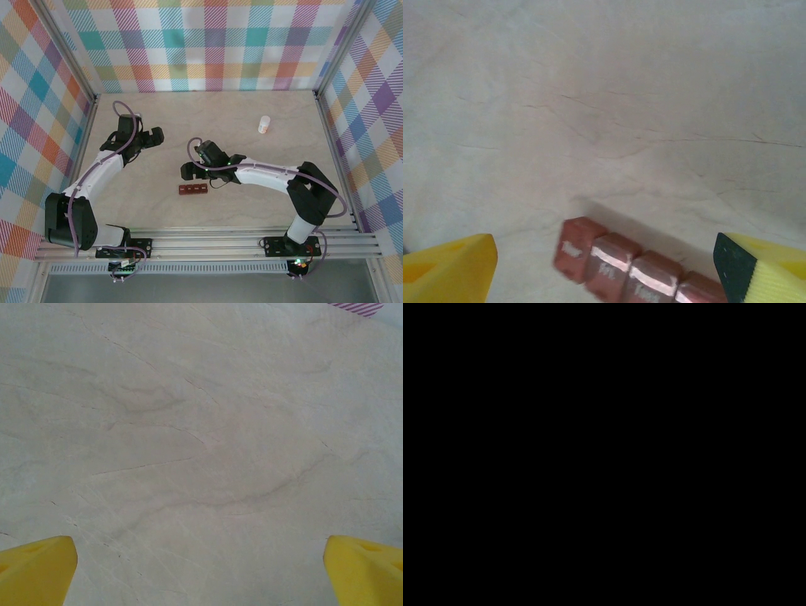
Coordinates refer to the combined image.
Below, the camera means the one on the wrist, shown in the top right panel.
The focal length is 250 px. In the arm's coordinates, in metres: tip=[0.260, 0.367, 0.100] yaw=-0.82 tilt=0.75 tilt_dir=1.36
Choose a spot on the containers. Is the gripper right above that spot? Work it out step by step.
Containers: at (620, 265)
Going straight down, the gripper lands at: (663, 218)
Offset right in the image: about -0.023 m
Offset up in the image: about -0.028 m
Image right, in the arm's axes = (cos(yaw), sin(yaw)) = (cos(-0.82), sin(-0.82)) = (0.682, -0.731)
Image up, in the arm's axes = (-sin(yaw), cos(yaw)) = (0.731, 0.682)
Move = offset right * image right + offset up * image up = -0.023 * (0.682, -0.731) + (-0.028) * (0.731, 0.682) = (-0.036, -0.002) m
Target = tip + move = (0.260, 0.367) + (-0.036, -0.002) = (0.224, 0.365) m
Distance to move = sqrt((-0.036)^2 + (-0.002)^2) = 0.036 m
Lined up (within 0.02 m)? 0.036 >= 0.02, so no
